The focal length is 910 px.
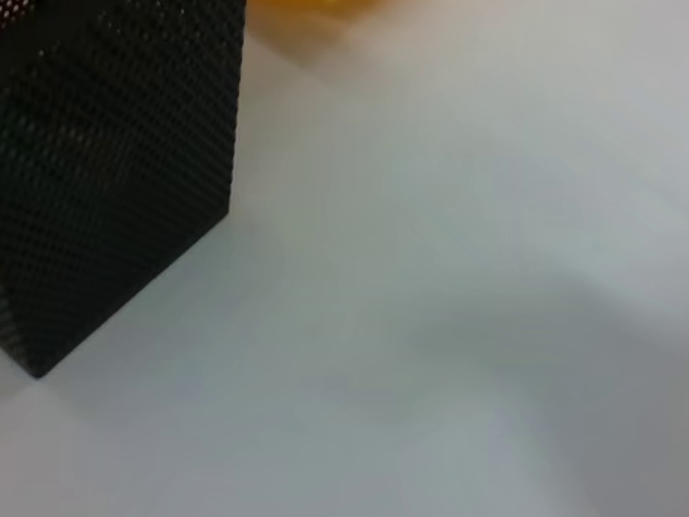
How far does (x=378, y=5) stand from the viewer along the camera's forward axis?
0.308 m

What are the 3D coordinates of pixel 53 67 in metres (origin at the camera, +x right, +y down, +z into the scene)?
(-0.048, -0.032, 0.149)

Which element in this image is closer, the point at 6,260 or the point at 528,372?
the point at 6,260

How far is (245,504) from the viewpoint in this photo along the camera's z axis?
21.3 centimetres

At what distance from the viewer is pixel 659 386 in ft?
0.810

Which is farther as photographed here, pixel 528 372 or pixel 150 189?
pixel 528 372

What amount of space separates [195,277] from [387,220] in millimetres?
58

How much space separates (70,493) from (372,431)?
74 mm

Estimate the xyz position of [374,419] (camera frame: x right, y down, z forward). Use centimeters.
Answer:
(0.7, 4.0, 22.9)

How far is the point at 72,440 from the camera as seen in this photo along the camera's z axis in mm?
215

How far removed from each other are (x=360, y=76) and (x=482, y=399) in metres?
0.112

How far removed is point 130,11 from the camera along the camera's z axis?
156 mm

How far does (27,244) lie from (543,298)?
0.466 feet

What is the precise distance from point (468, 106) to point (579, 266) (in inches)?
2.47

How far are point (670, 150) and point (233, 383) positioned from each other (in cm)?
15.7

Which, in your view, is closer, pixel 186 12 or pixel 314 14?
pixel 186 12

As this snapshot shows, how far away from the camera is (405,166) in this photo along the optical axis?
10.75 inches

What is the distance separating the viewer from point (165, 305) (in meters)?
0.237

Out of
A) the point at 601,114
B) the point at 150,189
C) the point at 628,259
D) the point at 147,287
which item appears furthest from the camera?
the point at 601,114

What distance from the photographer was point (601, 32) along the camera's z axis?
0.316 m

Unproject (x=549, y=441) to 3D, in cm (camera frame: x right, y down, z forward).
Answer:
(5.1, 4.6, 23.4)

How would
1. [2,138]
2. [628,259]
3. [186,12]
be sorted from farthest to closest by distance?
[628,259]
[186,12]
[2,138]

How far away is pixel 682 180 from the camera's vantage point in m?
0.286
